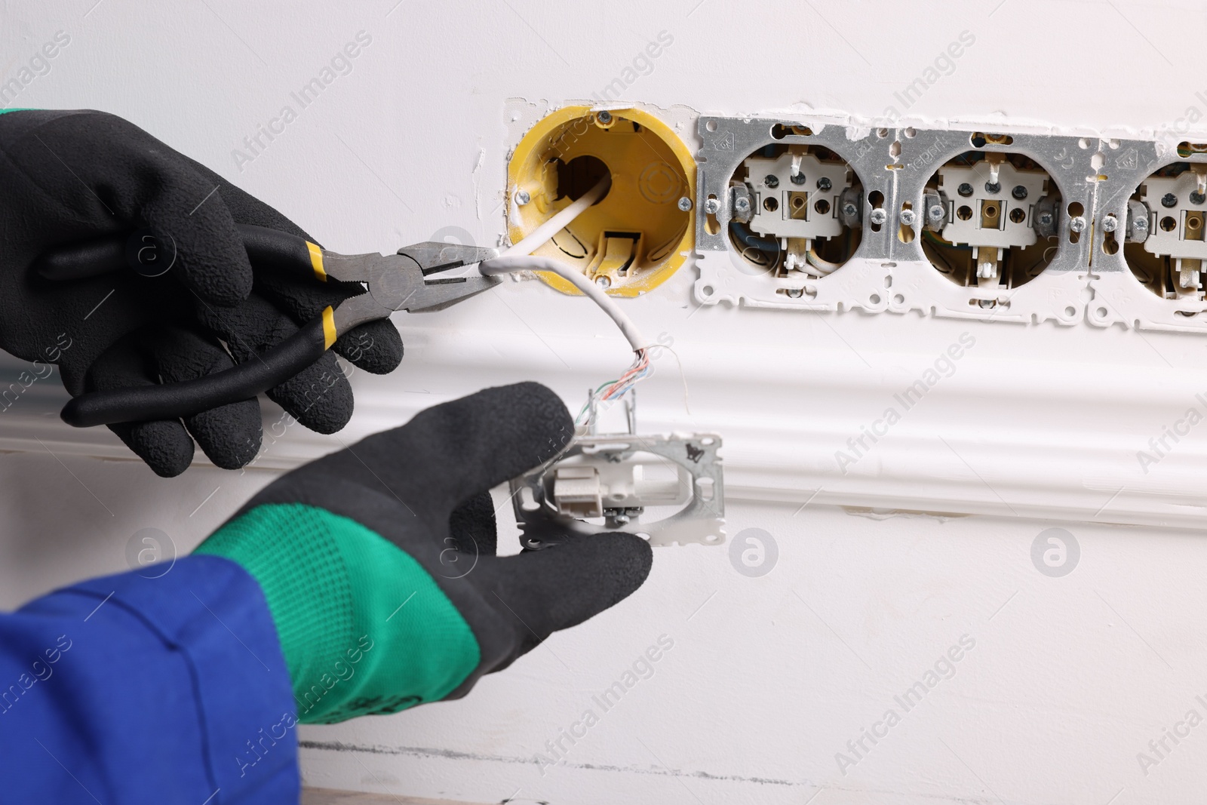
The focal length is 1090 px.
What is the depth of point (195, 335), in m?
0.420
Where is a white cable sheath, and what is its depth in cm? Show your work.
Pixel: (561, 269)
Edge pixels: (531, 231), (649, 342)
Apparent size = √((649 - 531)² + (342 - 231)²) = 162 px
Actual size ≈ 6.2 cm
Depth = focal length × actual size / apparent size = 1090 × 6.2 / 162 = 41.7 cm
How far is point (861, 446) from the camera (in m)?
0.450
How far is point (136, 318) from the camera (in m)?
0.416
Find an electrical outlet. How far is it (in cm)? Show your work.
Pixel: (790, 215)
Edge pixels: (699, 152), (890, 280)
Apparent size = √((890 - 699)² + (280 - 152)²) = 230 px
Actual size ≈ 9.5 cm
Depth = focal length × actual size / apparent size = 1090 × 9.5 / 230 = 45.0 cm
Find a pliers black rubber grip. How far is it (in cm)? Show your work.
Pixel: (290, 351)
Edge pixels: (66, 406), (496, 253)
Apparent size = √((496 - 66)² + (406 - 253)²) = 456 px
Actual size ≈ 16.4 cm
Depth = focal length × actual size / apparent size = 1090 × 16.4 / 456 = 39.2 cm
